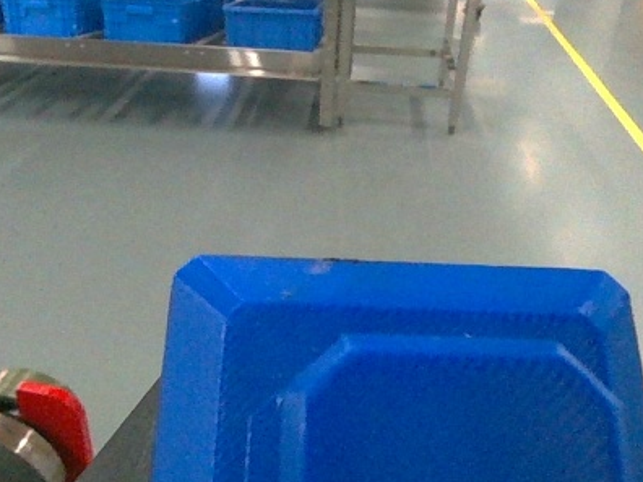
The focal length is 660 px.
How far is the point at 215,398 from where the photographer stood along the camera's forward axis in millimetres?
61

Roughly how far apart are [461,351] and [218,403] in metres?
0.023

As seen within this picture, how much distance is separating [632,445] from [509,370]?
0.54 inches

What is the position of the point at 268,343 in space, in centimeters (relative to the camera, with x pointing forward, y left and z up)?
(6.2, 0.5, -1.0)

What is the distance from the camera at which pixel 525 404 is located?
2.48 inches

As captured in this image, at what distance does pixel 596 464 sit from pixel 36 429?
392mm

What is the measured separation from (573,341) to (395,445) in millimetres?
20

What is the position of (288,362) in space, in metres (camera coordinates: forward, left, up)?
(0.063, 0.003, -0.012)

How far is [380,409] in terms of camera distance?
0.060 m

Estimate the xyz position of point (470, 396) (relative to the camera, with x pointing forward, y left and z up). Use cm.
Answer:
(6.2, -1.4, -1.5)

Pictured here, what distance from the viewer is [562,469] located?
0.063 meters

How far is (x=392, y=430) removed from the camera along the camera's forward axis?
0.061 meters

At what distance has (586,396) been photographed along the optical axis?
0.206ft

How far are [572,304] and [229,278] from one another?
0.112 ft

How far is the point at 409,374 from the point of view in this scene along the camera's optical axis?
0.061 metres

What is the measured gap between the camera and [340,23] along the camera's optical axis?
2.586 m

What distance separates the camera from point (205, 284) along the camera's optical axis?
0.064m
